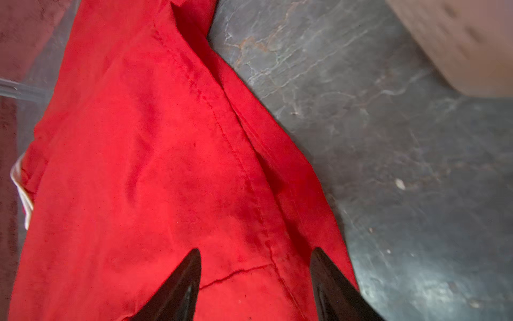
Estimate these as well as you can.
* **the red fabric at 163,166 fingertip range:** 4.8 inches.
